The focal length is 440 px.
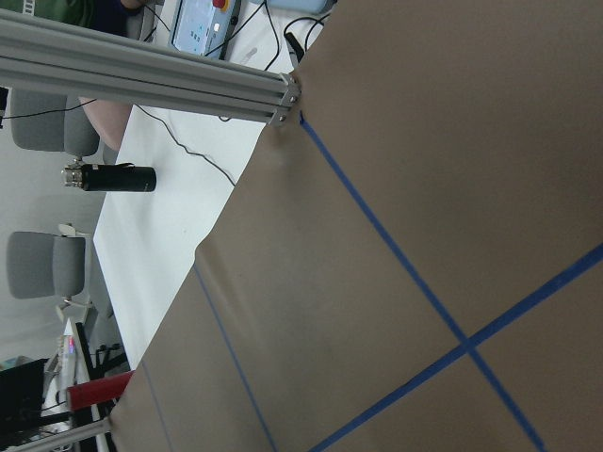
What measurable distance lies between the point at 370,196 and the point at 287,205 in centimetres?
15.2

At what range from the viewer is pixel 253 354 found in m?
0.704

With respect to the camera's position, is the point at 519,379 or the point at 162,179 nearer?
the point at 519,379

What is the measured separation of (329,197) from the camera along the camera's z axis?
0.556 meters

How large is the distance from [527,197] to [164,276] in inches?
40.58

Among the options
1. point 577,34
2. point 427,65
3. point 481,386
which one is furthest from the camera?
point 427,65

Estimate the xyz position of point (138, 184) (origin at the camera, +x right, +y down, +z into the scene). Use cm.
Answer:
(-45.1, -11.1, 119.3)

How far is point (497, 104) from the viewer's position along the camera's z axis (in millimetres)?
390

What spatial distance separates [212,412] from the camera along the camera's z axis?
2.704 feet

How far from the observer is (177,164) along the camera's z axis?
44.03 inches

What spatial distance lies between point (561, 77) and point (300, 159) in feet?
1.066

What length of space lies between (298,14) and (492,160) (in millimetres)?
480

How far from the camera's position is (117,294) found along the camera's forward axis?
1523 millimetres

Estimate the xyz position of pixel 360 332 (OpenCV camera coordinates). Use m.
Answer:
(0.070, 0.131, 0.527)

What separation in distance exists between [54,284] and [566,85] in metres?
3.134

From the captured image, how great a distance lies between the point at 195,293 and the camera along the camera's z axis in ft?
2.781

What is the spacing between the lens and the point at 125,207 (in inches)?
55.77

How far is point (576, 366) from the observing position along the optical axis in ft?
1.154

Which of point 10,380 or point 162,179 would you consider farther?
point 10,380

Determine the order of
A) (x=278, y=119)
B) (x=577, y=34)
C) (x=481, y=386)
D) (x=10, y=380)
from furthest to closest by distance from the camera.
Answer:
1. (x=10, y=380)
2. (x=278, y=119)
3. (x=481, y=386)
4. (x=577, y=34)

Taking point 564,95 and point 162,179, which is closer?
point 564,95

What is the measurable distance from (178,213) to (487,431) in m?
0.899

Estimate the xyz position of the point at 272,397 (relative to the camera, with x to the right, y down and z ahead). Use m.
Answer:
(-0.046, 0.268, 0.672)
